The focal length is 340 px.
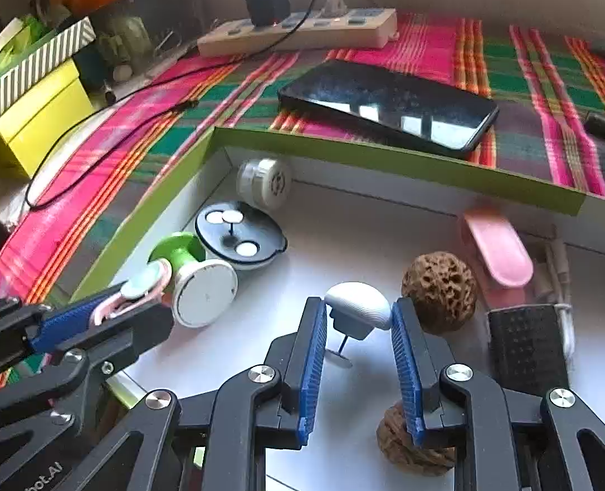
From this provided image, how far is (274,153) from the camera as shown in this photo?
19.3cm

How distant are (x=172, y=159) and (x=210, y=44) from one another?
0.773 feet

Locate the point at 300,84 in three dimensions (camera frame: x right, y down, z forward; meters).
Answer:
(-0.005, -0.132, 0.261)

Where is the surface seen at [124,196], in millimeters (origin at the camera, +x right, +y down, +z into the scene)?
(-144, -36, 247)

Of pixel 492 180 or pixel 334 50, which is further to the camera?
pixel 334 50

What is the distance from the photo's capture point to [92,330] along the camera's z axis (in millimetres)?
108

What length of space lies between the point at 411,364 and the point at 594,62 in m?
0.40

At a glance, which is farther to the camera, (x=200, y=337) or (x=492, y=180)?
(x=200, y=337)

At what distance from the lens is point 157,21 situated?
1.420 feet

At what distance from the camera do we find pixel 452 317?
114 mm

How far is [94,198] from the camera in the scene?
0.853ft

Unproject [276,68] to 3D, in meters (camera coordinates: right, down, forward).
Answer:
(-0.032, -0.183, 0.325)

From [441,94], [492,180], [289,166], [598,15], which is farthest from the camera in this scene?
[598,15]

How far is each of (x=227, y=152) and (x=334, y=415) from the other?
16.5 cm

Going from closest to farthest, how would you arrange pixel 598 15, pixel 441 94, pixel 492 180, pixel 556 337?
1. pixel 556 337
2. pixel 492 180
3. pixel 441 94
4. pixel 598 15

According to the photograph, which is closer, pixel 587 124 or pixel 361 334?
pixel 361 334

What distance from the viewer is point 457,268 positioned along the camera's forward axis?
11.9 cm

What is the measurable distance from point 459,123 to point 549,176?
0.07 m

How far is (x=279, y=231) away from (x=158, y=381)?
97 mm

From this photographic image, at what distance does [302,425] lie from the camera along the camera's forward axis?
2.89 inches

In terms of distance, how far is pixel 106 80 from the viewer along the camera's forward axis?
1.514ft

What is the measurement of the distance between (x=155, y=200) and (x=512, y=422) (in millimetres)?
186

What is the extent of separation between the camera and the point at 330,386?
129 mm
